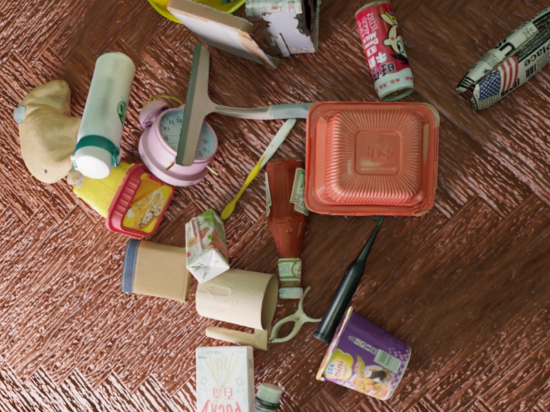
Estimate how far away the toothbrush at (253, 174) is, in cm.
98.1
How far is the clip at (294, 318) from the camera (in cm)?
94.2
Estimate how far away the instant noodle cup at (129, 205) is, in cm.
101.1
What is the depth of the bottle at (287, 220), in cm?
93.3
